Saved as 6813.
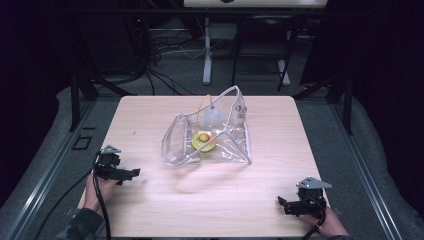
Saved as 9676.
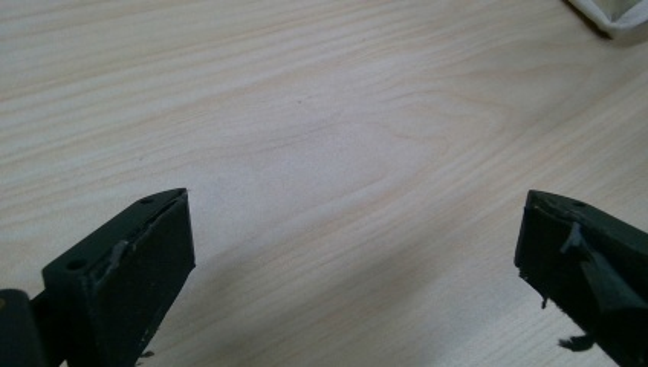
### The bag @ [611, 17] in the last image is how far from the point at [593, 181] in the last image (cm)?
~10.2 cm.

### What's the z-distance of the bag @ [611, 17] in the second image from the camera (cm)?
~17.8 cm.

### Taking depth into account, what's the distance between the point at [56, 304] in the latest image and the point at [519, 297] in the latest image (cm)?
~13.6 cm.

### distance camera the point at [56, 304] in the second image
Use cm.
~5.6 cm.

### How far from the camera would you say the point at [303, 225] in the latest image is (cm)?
~12.2 cm.

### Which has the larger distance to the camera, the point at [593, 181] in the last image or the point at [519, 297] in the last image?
The point at [593, 181] in the last image.

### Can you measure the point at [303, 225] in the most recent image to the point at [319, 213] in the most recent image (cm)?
~0.7 cm.

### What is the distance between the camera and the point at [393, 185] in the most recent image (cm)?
~13.2 cm.

